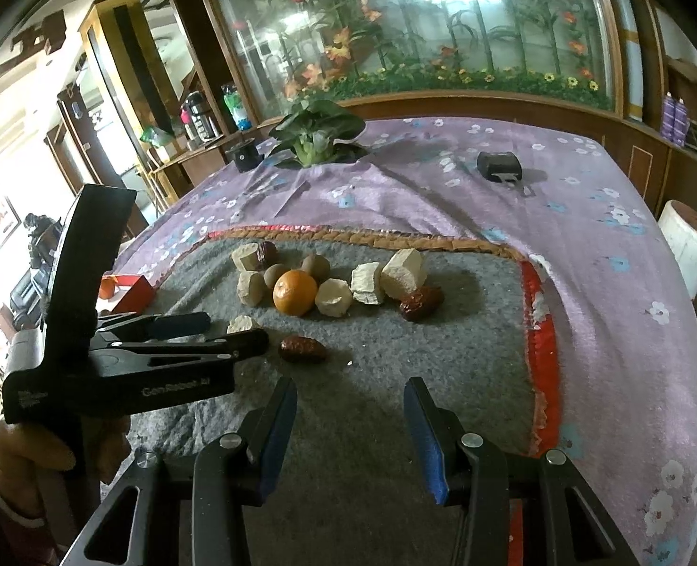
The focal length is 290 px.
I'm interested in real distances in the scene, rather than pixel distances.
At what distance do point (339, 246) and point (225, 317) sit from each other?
4.67 inches

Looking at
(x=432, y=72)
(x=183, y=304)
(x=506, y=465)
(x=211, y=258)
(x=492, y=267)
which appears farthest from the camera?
(x=432, y=72)

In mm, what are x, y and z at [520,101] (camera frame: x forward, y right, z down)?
(869, 694, -765)

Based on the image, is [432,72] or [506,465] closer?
[506,465]

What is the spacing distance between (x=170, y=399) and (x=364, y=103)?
136.3 centimetres

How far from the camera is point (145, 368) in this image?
99 millimetres

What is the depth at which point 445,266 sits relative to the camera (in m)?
0.208

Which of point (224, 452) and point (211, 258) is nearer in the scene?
point (224, 452)

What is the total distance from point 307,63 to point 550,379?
153.8 centimetres

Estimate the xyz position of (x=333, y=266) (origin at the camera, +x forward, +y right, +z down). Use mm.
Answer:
(245, -12, -14)

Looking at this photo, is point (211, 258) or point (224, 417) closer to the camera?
point (224, 417)

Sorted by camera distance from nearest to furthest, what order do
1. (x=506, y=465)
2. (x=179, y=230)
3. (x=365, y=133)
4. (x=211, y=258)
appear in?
(x=506, y=465) < (x=211, y=258) < (x=179, y=230) < (x=365, y=133)

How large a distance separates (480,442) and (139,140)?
8.079 feet

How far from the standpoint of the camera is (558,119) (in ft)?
2.735

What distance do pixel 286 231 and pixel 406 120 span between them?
0.448 m

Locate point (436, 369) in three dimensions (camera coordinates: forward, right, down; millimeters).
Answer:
(156, 51, 49)

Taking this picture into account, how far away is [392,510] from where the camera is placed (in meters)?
0.105

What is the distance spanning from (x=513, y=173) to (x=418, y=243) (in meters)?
0.184

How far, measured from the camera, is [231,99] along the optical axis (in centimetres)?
130.0

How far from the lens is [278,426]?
84mm

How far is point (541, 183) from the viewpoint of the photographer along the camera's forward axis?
285mm

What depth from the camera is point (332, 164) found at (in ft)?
1.336

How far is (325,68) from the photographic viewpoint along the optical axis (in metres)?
1.118
